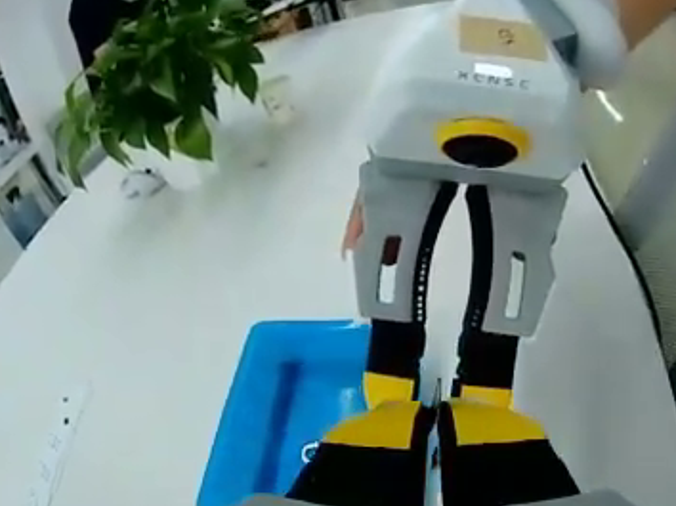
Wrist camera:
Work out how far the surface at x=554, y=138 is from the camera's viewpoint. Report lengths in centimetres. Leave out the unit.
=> 10.1
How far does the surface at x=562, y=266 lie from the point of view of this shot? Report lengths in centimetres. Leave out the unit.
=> 32.1
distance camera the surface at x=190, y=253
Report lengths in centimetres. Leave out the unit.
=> 52.8
